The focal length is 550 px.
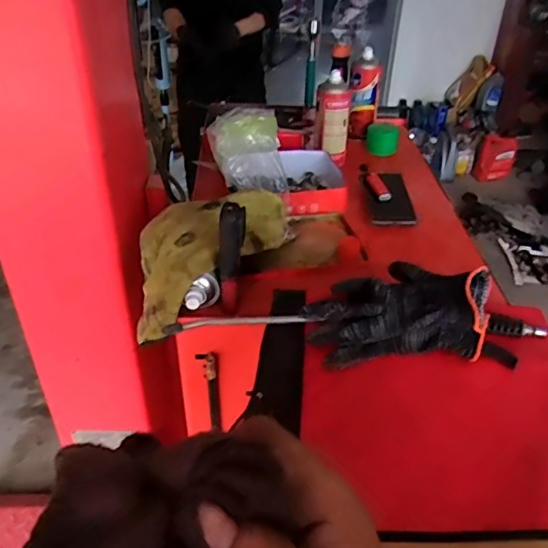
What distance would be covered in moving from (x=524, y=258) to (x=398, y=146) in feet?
6.238

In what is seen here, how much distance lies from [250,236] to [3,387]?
1.569 metres

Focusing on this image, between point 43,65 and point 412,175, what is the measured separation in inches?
27.62

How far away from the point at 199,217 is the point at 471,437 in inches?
17.24

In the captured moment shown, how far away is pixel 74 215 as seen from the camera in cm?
76.0

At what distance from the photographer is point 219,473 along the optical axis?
7.26 inches

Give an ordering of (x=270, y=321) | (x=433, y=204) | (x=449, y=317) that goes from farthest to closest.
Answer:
(x=433, y=204), (x=270, y=321), (x=449, y=317)

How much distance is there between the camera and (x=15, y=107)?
672 mm

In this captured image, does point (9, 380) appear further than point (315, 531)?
Yes

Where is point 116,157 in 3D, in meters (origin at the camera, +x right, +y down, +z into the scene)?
(-0.227, -0.166, 0.784)

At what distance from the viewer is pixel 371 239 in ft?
2.845

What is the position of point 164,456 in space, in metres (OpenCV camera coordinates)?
(-0.037, 0.062, 0.186)

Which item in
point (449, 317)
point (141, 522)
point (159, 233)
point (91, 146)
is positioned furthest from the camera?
point (159, 233)

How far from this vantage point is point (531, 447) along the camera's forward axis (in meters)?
0.500

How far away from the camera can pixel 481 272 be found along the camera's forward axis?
0.571 m

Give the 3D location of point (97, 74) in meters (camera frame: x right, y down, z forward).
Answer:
(-0.220, -0.249, 0.679)

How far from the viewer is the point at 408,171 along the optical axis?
3.574 feet

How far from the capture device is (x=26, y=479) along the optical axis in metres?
1.740

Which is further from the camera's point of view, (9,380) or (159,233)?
(9,380)

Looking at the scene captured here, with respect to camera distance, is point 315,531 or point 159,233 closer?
point 315,531

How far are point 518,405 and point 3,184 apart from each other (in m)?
0.674

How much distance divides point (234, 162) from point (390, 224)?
0.899ft

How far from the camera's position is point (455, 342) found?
1.848ft
